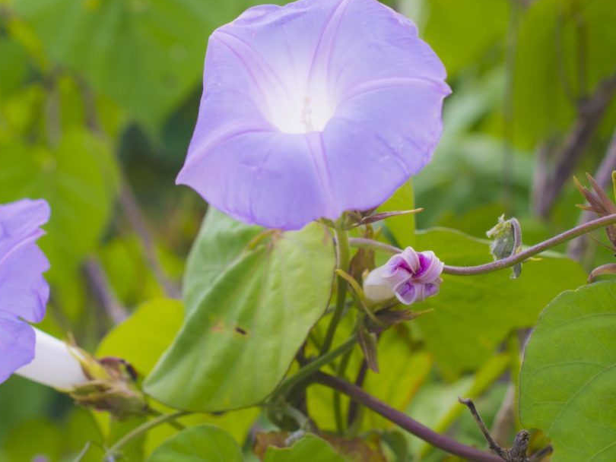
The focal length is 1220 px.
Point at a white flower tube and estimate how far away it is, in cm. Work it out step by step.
Position in the image: (53, 364)
Edges: (35, 350), (84, 383)
Span in the image = √((84 − 35)² + (383 − 350)²) = 59 px
Physical span ≈ 1.7 cm
Distance = focal length × physical span ÷ span in the image = 1220 × 1.7 ÷ 59 = 35.2 cm
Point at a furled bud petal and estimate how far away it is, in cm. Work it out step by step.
Position in the image: (405, 277)
Edges: (363, 289), (443, 266)
Span in the image = √((443 − 363)² + (289 − 266)²) = 83 px
Physical span ≈ 2.0 cm
Distance = focal length × physical span ÷ span in the image = 1220 × 2.0 ÷ 83 = 29.4 cm
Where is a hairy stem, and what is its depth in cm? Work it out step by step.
Position in the image: (340, 286)
Edges: (326, 352), (340, 225)
Span in the image = √((340 − 326)² + (352 − 225)²) = 128 px
Physical span ≈ 3.3 cm
Distance = focal length × physical span ÷ span in the image = 1220 × 3.3 ÷ 128 = 31.5 cm
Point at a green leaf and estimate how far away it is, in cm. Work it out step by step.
Position in the image: (243, 314)
Edges: (181, 407), (313, 223)
Span in the image = √((313 − 181)² + (407 − 223)²) = 226 px
Physical span ≈ 6.1 cm
Distance = focal length × physical span ÷ span in the image = 1220 × 6.1 ÷ 226 = 32.9 cm
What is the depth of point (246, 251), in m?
0.341
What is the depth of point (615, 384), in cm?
29.0
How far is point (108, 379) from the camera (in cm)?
35.3
